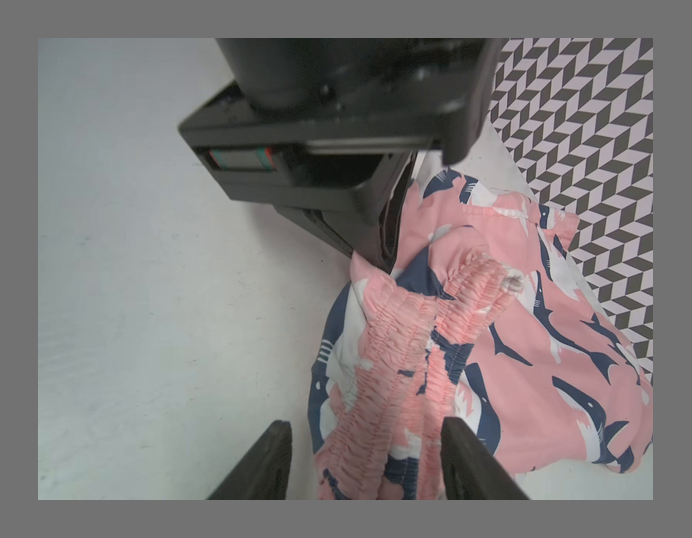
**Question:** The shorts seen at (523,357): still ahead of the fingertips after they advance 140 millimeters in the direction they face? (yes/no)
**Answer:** no

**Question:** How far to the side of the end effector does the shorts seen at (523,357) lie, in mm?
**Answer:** right by 140

